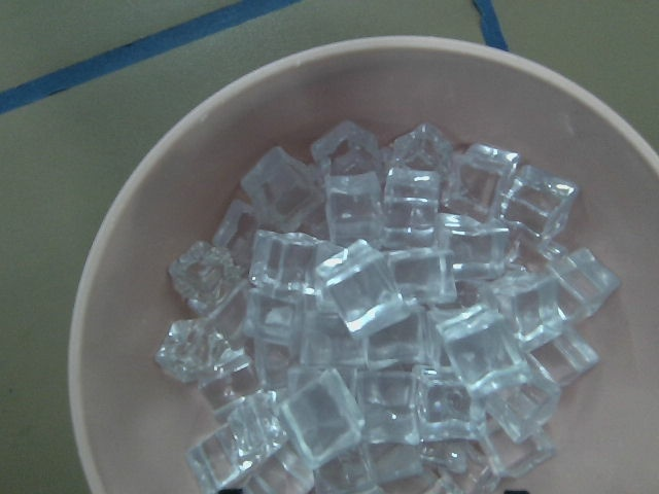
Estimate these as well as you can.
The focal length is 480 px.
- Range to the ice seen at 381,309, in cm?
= 15.1
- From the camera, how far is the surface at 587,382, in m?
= 0.195
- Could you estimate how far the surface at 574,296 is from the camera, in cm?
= 18.5
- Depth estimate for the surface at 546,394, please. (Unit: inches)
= 7.3
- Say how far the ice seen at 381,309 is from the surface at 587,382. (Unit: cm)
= 10.6
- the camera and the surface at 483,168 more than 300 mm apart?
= Nope
